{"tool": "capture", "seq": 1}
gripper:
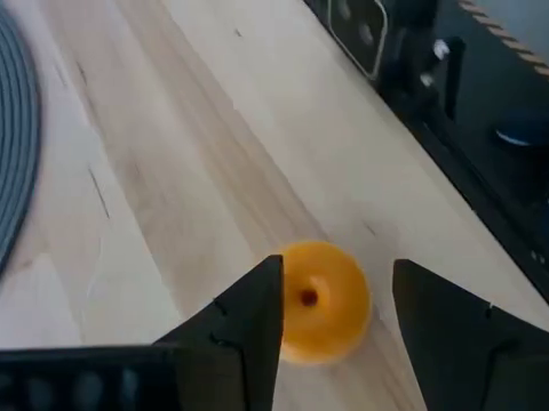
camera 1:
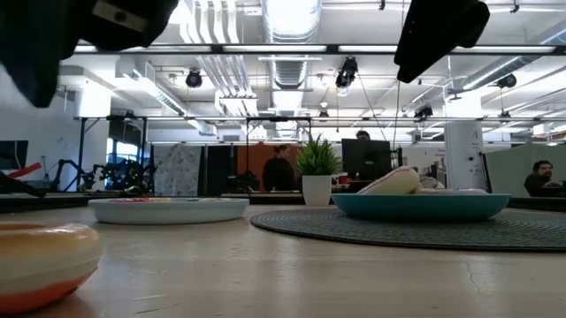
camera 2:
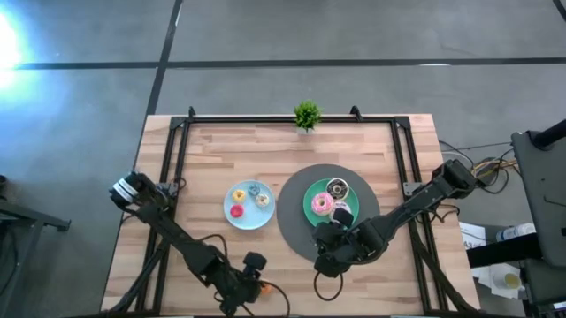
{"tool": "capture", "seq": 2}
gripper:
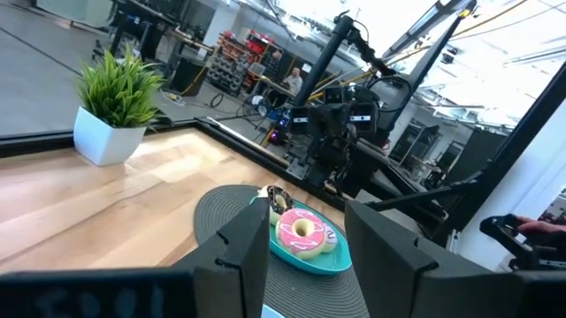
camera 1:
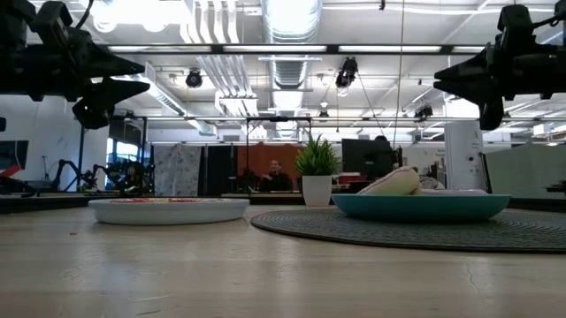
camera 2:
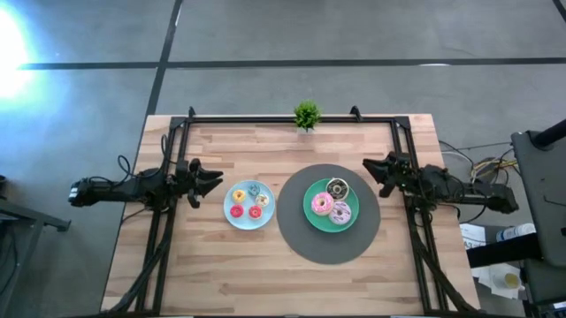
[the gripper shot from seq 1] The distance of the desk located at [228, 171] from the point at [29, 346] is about sixteen centimetres.
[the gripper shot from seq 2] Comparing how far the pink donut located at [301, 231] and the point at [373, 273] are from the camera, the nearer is the point at [373, 273].
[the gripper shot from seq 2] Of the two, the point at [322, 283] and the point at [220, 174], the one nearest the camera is the point at [322, 283].
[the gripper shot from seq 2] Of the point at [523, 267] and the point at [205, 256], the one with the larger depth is the point at [523, 267].
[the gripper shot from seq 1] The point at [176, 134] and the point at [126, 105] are five centimetres apart.
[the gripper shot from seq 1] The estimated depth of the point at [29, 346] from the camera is twenty-three centimetres.
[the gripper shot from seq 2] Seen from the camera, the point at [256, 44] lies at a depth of four hundred eighty-eight centimetres.
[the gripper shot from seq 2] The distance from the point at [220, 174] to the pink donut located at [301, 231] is twenty-three centimetres.
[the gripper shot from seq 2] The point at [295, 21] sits four hundred seventy-four centimetres from the camera.
